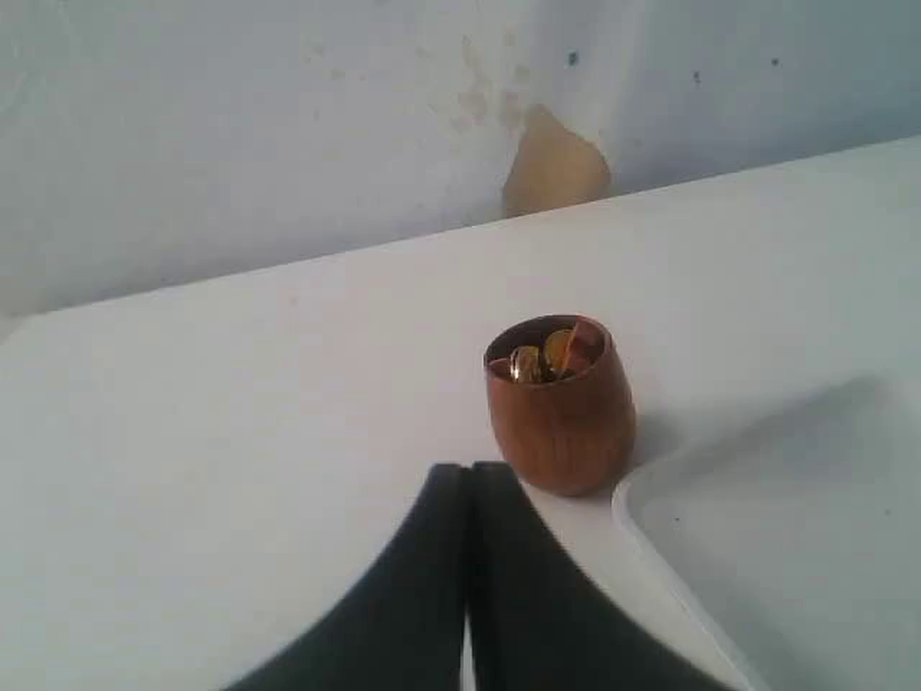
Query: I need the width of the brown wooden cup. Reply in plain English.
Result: Probably around 71 mm.
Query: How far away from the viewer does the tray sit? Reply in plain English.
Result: Its depth is about 317 mm.
